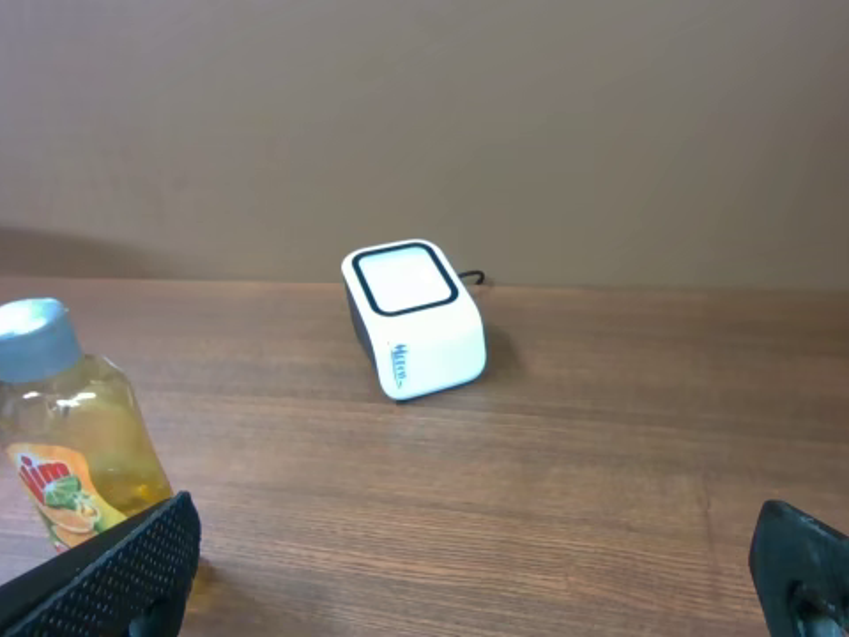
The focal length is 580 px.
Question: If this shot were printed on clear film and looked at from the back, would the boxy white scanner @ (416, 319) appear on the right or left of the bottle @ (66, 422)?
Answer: left

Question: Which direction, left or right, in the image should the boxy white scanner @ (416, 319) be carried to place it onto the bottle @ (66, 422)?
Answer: left

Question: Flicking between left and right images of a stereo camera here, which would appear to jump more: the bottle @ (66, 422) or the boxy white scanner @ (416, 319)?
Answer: the bottle

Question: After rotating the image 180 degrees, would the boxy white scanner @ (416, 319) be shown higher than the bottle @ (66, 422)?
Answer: no

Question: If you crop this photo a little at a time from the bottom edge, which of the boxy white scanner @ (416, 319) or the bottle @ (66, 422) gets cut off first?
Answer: the bottle

